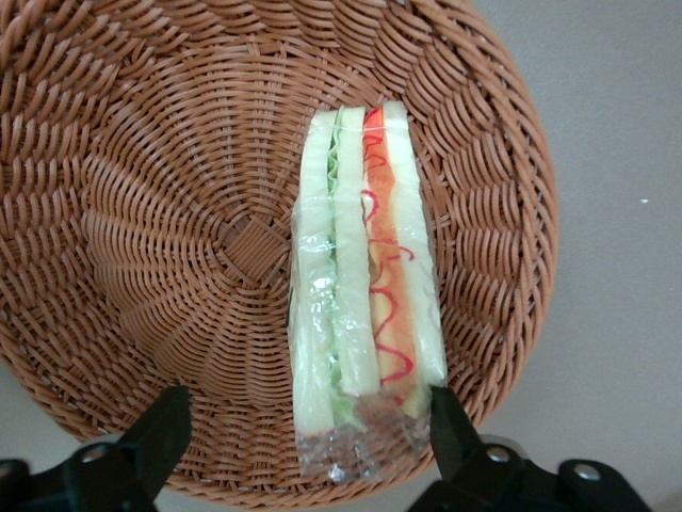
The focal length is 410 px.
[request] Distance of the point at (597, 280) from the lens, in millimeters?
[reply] 235
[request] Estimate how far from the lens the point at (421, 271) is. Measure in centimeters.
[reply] 15.1
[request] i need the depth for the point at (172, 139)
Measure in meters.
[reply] 0.224
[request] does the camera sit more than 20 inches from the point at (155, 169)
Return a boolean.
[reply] False
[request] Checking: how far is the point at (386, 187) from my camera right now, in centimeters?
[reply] 16.8
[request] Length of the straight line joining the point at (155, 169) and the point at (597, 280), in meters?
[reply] 0.257
